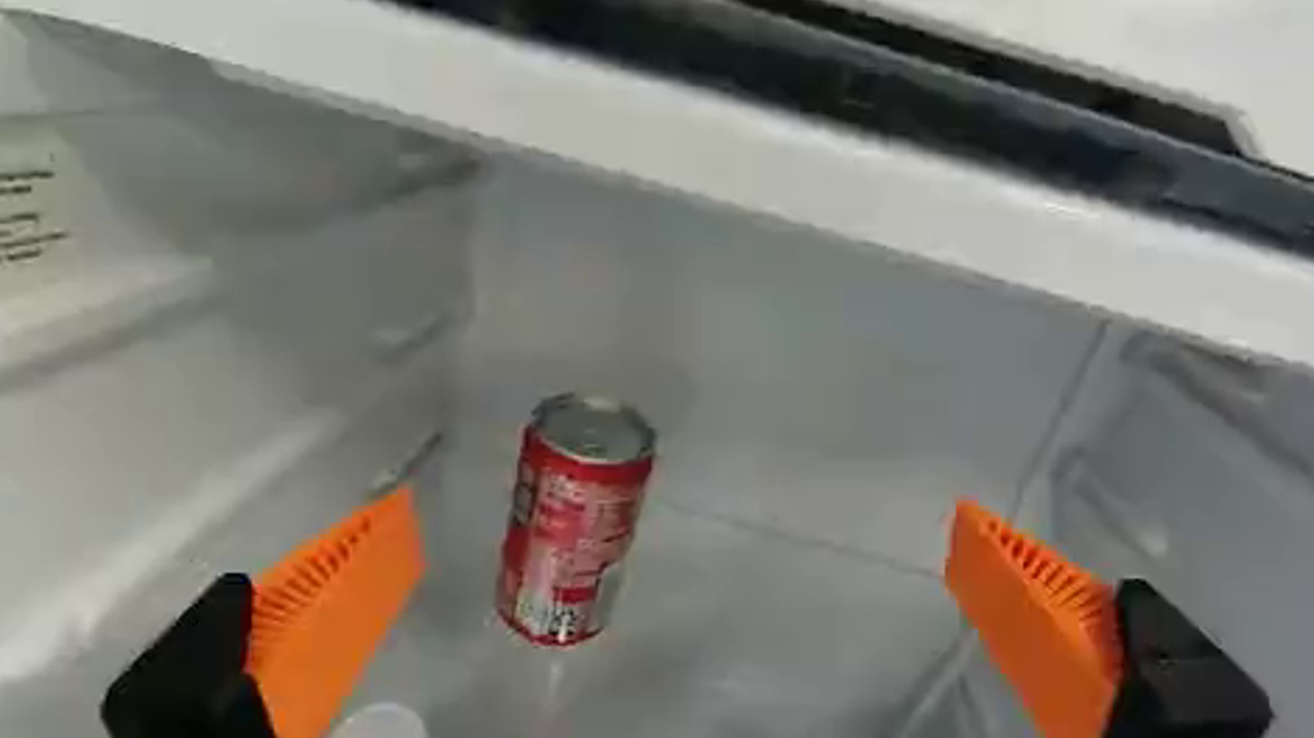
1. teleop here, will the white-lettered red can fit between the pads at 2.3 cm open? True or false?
false
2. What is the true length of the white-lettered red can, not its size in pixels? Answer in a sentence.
My estimate is 11.3 cm.
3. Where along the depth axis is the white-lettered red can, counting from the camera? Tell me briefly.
Around 27.6 cm.
